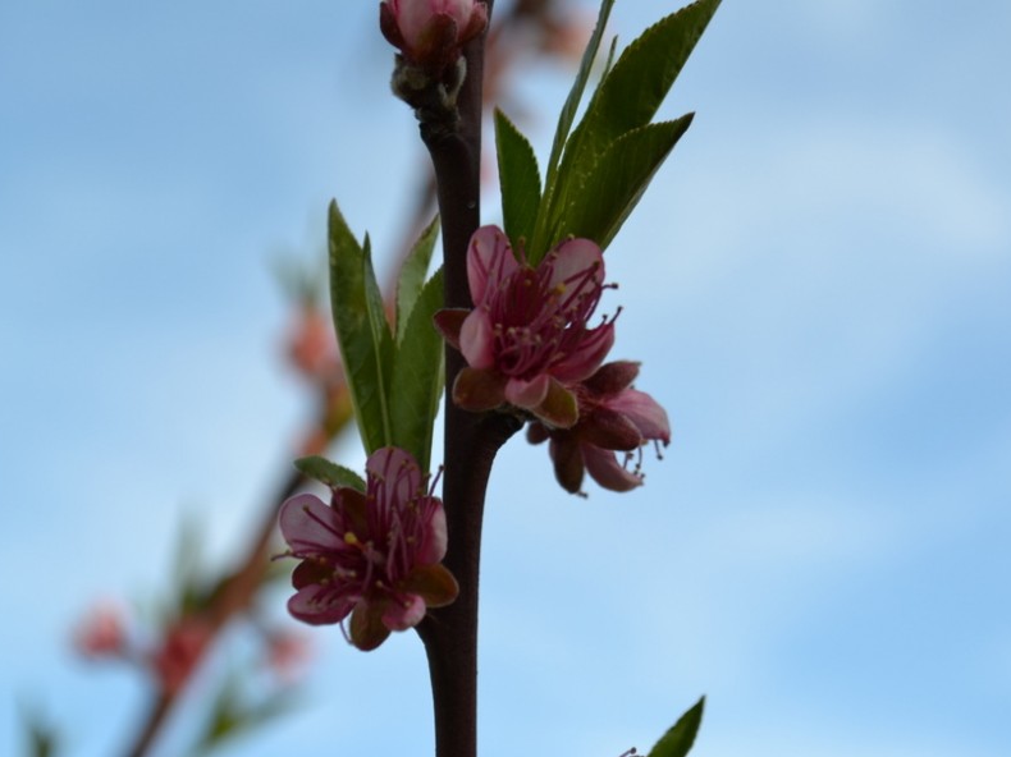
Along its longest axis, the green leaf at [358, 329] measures 3 cm.
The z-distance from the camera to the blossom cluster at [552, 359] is 24 cm.
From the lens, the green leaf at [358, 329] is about 26 cm away.
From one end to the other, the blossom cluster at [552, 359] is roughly 4 cm.
